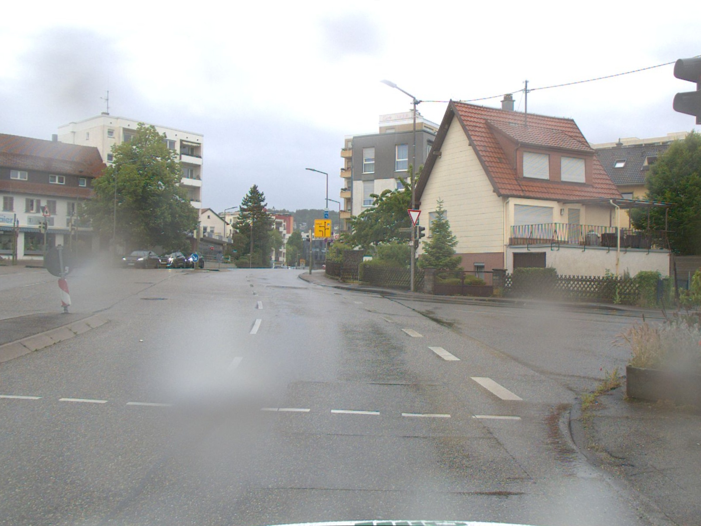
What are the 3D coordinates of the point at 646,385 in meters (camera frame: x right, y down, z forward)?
(3.02, 1.18, 7.12)

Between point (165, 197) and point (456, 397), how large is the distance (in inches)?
2701

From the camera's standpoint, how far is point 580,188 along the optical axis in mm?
35104

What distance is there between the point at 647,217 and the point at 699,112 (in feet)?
123

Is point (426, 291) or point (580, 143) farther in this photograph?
point (580, 143)

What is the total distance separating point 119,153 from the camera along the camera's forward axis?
72.6 metres

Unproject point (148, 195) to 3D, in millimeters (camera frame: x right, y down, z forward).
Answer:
(-20231, -6429, 71766)

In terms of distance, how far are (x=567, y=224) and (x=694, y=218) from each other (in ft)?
31.4

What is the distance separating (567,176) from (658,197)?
8.41 m

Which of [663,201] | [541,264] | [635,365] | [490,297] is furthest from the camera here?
[663,201]

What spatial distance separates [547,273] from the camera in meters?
27.4

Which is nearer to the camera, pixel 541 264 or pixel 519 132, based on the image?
pixel 541 264

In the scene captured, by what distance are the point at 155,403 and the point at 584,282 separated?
1028 inches

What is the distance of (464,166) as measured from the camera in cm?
3529

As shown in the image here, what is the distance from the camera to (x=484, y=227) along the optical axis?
111 feet

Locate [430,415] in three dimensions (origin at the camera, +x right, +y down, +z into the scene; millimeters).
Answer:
(788, 1444, 6997)

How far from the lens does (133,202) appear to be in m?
70.6

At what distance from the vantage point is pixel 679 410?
265 inches

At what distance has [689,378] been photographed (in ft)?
22.2

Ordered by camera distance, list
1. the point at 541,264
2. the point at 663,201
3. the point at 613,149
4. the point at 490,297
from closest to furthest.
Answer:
the point at 490,297, the point at 541,264, the point at 663,201, the point at 613,149

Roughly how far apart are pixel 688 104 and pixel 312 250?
187 ft

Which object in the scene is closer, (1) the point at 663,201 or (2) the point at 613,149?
(1) the point at 663,201

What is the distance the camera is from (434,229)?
32.4m
